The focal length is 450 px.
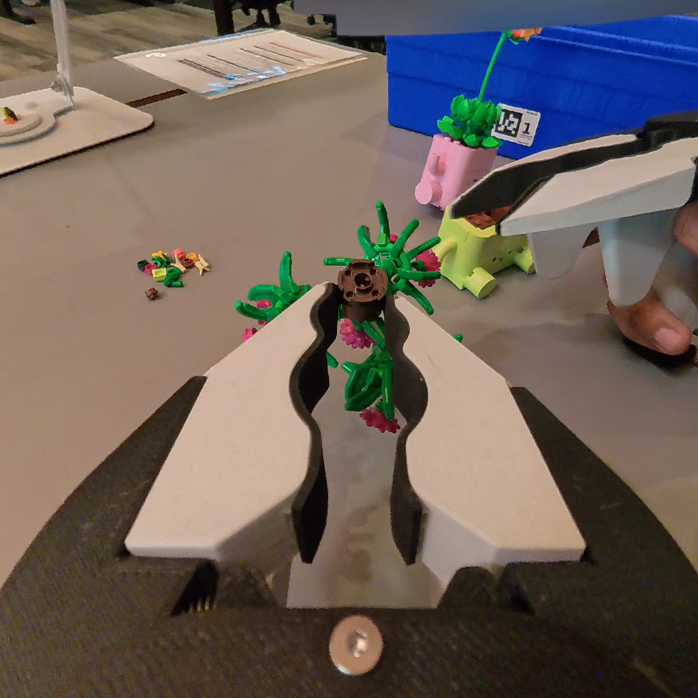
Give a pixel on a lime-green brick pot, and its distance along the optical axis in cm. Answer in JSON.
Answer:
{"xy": [483, 262], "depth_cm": 27.7}

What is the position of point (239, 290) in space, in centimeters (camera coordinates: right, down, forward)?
(-6.8, -3.7, 28.2)

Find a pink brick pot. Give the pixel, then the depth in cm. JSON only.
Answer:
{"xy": [456, 164], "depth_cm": 31.5}

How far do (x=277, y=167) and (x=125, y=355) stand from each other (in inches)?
9.32

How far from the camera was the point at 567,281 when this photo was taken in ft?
0.979

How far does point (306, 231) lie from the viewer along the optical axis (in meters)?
0.332

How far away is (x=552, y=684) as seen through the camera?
4.7cm

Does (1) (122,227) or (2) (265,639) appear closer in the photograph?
(2) (265,639)

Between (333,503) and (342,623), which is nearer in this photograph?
(342,623)

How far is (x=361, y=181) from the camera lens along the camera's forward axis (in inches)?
15.31

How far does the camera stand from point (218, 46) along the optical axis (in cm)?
66.5

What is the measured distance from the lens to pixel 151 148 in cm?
41.9

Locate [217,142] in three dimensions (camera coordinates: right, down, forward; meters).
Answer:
(-0.127, -0.201, 0.433)

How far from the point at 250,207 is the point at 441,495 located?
0.325 metres

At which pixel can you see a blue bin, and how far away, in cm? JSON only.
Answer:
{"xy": [552, 77], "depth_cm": 36.1}

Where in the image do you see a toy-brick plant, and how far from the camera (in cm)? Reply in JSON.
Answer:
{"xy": [376, 378], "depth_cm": 15.1}

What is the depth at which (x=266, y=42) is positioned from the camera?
2.252 feet

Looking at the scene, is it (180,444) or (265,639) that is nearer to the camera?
(265,639)

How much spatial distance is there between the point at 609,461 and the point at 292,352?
0.575ft

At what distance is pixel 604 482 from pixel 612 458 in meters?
0.158

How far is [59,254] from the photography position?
302 millimetres

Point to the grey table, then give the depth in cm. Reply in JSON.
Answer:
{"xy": [3, 355], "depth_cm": 24.0}
